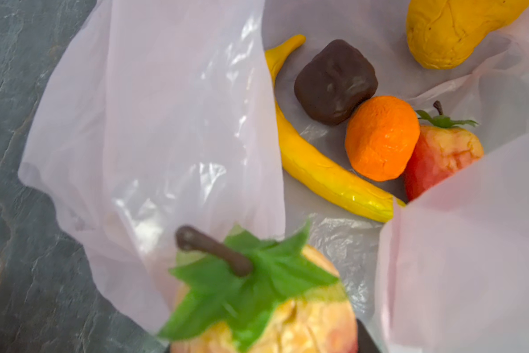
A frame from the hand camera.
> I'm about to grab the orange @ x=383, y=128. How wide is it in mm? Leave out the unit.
49
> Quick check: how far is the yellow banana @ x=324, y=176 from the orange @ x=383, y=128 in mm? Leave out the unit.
52
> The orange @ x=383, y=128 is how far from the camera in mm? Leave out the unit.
211
